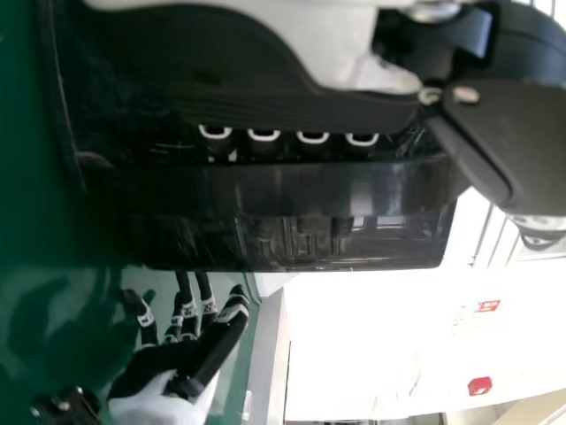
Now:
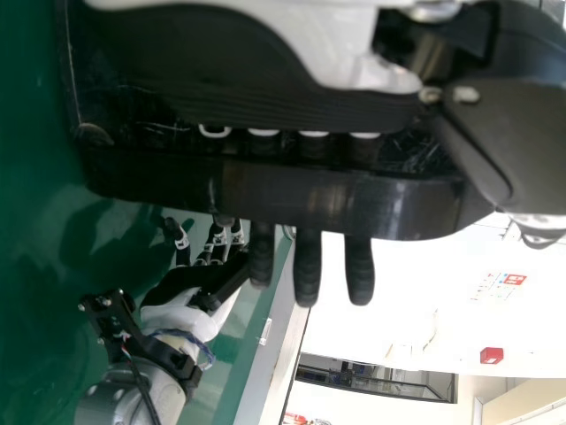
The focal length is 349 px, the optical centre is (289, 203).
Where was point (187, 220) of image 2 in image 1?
[148, 292]
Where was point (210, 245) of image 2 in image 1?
[179, 318]
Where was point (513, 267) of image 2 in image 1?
[485, 294]
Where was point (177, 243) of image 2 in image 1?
[140, 319]
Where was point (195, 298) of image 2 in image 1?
[172, 385]
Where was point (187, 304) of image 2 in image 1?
[163, 392]
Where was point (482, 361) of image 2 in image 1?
[471, 394]
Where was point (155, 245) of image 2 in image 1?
[115, 324]
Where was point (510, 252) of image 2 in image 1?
[481, 280]
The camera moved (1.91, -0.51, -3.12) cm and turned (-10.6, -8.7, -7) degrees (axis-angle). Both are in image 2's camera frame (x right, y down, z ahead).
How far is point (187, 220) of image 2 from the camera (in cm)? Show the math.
Same point in image 1: (148, 292)
Lens distortion: too large to triangulate
Estimated depth: about 36.8 cm
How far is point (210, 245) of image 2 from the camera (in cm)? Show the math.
Same point in image 1: (179, 318)
Lens distortion: too large to triangulate
Estimated depth: about 33.9 cm
